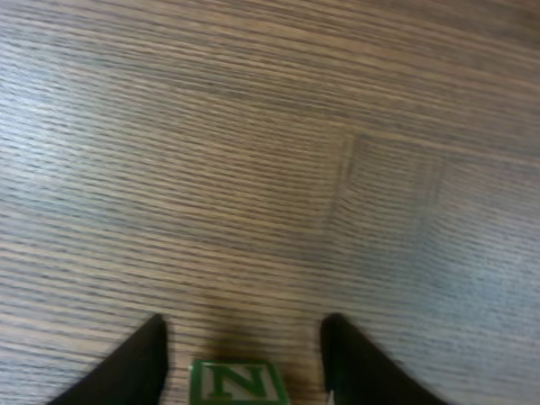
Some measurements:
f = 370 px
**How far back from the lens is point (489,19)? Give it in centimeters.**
about 14.7 cm

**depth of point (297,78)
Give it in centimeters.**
about 13.4 cm

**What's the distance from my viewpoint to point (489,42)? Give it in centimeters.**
about 14.7 cm

